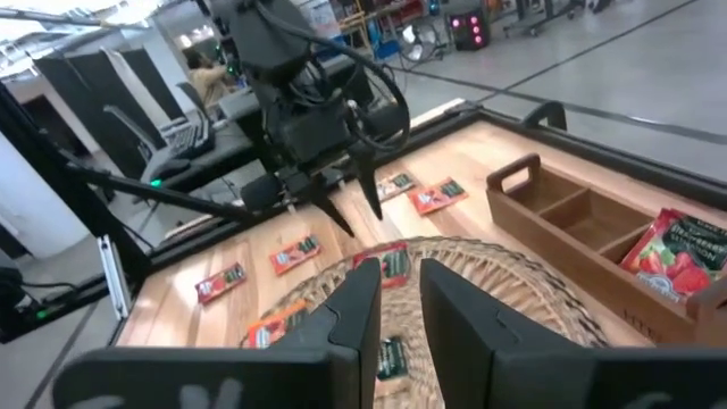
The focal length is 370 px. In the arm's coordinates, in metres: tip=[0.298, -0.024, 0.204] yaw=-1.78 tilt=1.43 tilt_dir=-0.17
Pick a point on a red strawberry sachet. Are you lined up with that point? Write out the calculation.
Red strawberry sachet: at (675, 259)
Where the gripper would land if lowered straight down: below the image
Offset right in the image ≈ 0.178 m
Offset up in the image ≈ 0.133 m
Image right, in the arm's axes = (cos(yaw), sin(yaw)) = (cos(-1.78), sin(-1.78)) = (-0.208, -0.978)
Image up, in the arm's axes = (-sin(yaw), cos(yaw)) = (0.978, -0.208)
Move = offset right × image right + offset up × image up = 0.178 × (-0.208, -0.978) + 0.133 × (0.978, -0.208) = (0.093, -0.202) m
Target = tip + move = (0.298, -0.024) + (0.093, -0.202) = (0.391, -0.226) m
Distance to move = √(0.093² + (-0.202)²) = 0.222 m
Lined up (within 0.02 m)? 0.222 ≥ 0.02, so no
